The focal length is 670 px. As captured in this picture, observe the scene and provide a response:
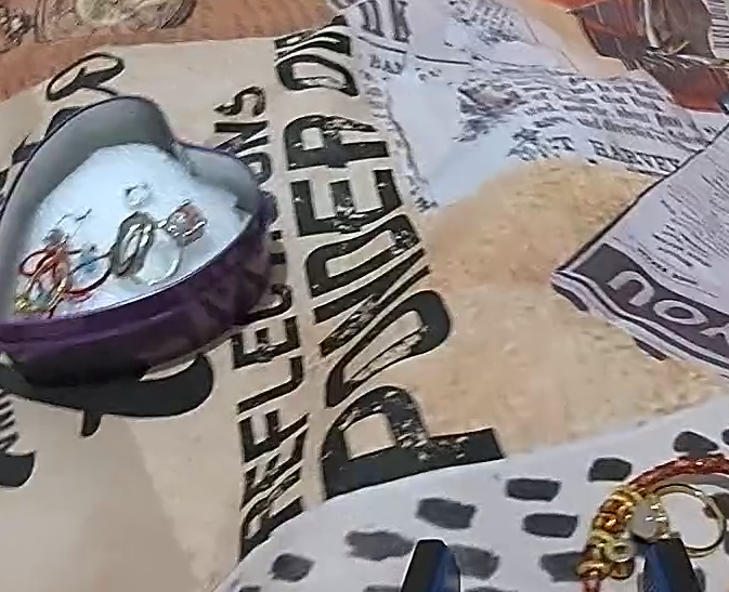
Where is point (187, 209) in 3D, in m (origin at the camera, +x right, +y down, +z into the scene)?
(-0.061, -0.030, 0.221)

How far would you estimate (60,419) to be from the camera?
200 millimetres

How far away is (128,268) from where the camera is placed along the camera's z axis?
0.685 feet

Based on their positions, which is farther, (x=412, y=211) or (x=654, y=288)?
(x=412, y=211)

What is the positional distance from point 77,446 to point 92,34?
1.151 ft

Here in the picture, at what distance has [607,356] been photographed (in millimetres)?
161

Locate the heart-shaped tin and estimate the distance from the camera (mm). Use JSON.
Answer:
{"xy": [117, 260], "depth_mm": 211}

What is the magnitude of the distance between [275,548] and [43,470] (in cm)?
9.6

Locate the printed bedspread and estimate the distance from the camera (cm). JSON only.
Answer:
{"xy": [531, 260], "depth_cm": 19.1}

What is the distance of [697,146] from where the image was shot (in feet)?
0.90

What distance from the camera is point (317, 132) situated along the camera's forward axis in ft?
0.89

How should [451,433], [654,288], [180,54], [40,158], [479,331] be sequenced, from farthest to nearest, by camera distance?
1. [180,54]
2. [40,158]
3. [654,288]
4. [479,331]
5. [451,433]

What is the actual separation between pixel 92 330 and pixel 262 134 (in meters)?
0.11

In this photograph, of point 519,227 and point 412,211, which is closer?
point 519,227

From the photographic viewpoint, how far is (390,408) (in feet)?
0.50

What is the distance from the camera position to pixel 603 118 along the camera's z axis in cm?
25.9

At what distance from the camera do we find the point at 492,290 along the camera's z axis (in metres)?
0.18

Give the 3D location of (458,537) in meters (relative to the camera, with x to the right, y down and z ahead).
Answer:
(0.018, 0.049, 0.129)

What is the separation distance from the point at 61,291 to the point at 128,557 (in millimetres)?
89
